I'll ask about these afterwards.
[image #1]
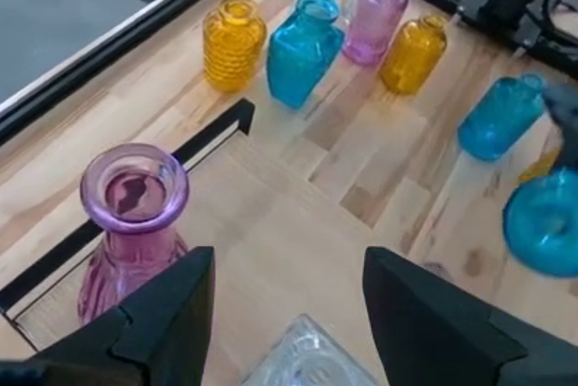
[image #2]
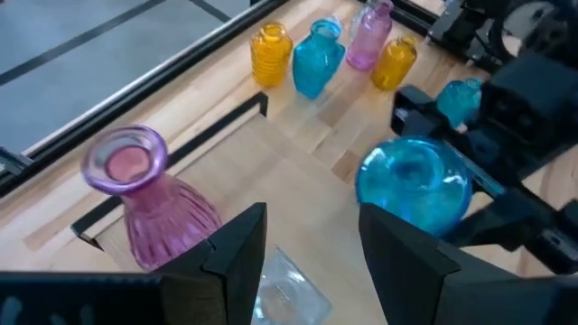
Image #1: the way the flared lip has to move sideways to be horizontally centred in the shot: right.
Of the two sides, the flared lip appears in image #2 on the left.
